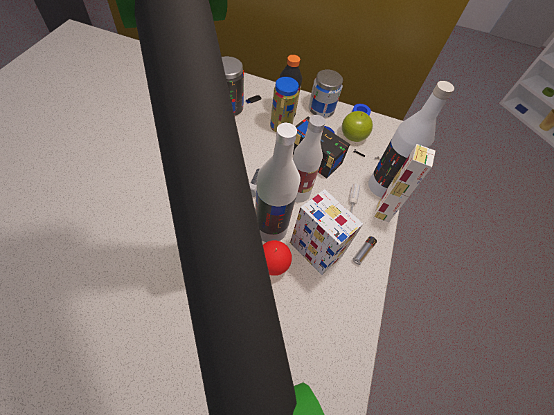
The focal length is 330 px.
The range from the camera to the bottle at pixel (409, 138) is 65.6 cm.
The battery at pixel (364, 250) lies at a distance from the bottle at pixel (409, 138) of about 24.8 cm.
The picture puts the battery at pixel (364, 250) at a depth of 70.8 cm.
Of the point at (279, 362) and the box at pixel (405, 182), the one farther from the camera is the box at pixel (405, 182).
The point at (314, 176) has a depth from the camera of 70.9 cm.
